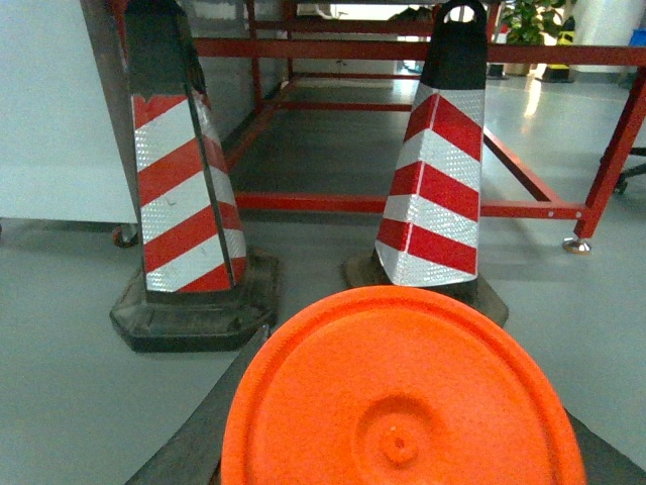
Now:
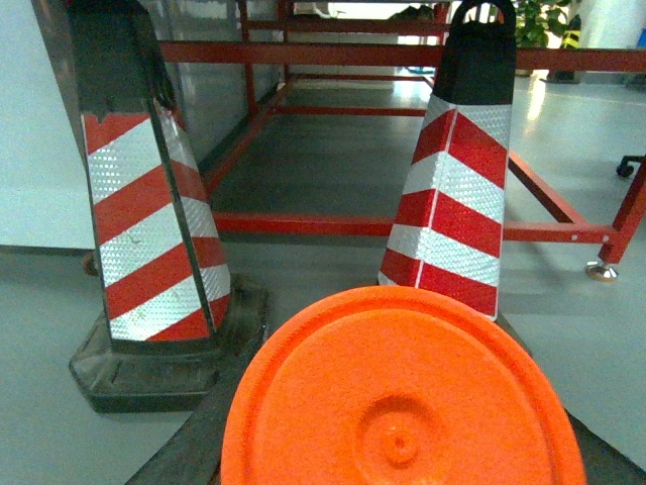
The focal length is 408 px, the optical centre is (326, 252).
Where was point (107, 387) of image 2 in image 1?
[144, 329]
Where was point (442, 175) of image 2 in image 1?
[427, 149]
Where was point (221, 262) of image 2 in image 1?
[239, 228]
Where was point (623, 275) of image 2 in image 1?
[595, 249]
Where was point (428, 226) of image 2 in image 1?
[416, 193]
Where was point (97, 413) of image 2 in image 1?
[135, 352]
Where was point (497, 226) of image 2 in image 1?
[474, 194]
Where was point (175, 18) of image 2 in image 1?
[191, 19]
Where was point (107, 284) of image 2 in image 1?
[146, 241]
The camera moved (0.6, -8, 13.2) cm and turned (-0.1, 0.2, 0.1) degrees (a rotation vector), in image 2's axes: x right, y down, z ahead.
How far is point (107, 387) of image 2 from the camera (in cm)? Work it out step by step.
In image 1: (144, 329)
Lens distortion: small
Without the rotation = (144, 329) rotated by (0.1, -0.2, -0.1) degrees = (142, 329)
Parallax in y = 329 - 387 = -58 px
Pixels from centre = 329 - 252 = 77 px
Depth = (focal length * move down - pixels from centre * move ahead) / parallax = (408 * (-8) - 77 * 13.2) / (-58) = (-3264 - 1016.4) / (-58) = -4280.4 / (-58) = 73.8 cm
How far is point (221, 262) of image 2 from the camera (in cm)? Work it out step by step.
In image 1: (239, 228)
Lens distortion: small
Without the rotation = (239, 228) rotated by (0.1, -0.2, -0.1) degrees = (237, 227)
Parallax in y = 227 - 262 = -35 px
Pixels from centre = 227 - 252 = -25 px
Depth = (focal length * move down - pixels from centre * move ahead) / parallax = (408 * (-8) - (-25) * 13.2) / (-35) = (-3264 - (-330)) / (-35) = -2934 / (-35) = 83.8 cm
